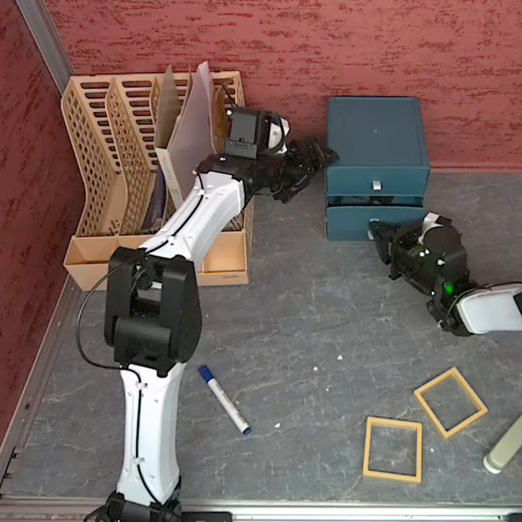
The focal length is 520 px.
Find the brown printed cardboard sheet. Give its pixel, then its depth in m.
(170, 98), 0.986 m
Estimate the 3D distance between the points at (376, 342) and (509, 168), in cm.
58.6
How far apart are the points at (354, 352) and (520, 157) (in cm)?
64.3
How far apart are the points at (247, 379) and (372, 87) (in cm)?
62.9
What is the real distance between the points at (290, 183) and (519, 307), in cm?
43.3
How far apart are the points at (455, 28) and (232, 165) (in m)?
0.532
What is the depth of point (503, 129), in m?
1.183
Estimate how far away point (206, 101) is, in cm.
92.0
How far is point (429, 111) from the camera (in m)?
1.137
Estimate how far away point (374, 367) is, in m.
0.932
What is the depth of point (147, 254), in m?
0.584
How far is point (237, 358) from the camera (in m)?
0.939
